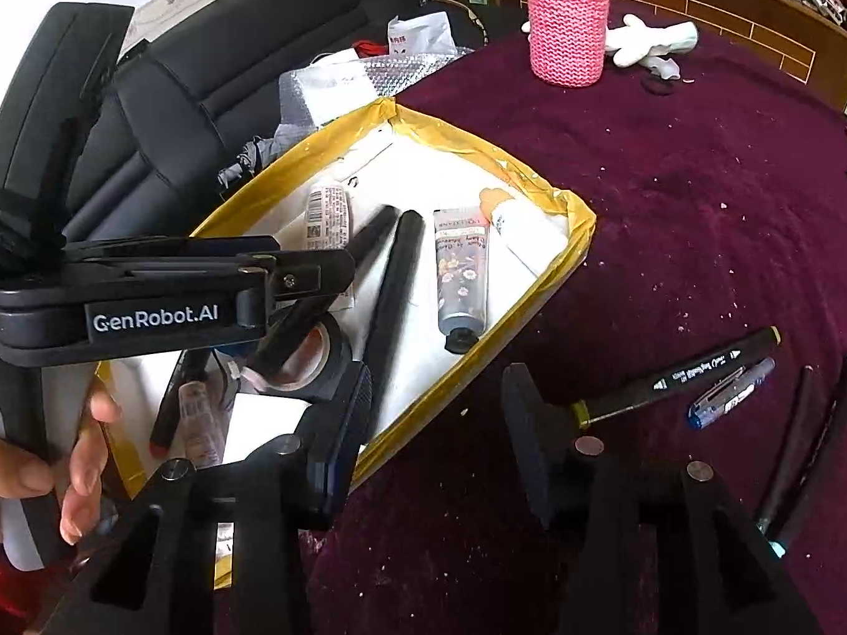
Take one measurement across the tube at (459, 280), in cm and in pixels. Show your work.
True size ~ 2.7 cm
Edges: (437, 281), (486, 279)
Apparent size = sqrt((486 - 437)**2 + (281 - 279)**2) = 49 px
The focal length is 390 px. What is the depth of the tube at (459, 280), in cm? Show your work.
Distance from the camera = focal length * true size / apparent size = 390 * 2.7 / 49 = 21.5 cm
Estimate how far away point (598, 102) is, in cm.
31.5
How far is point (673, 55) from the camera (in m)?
0.353
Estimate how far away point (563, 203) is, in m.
0.201
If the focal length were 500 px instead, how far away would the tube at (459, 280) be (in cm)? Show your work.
Distance from the camera = focal length * true size / apparent size = 500 * 2.7 / 49 = 27.6 cm
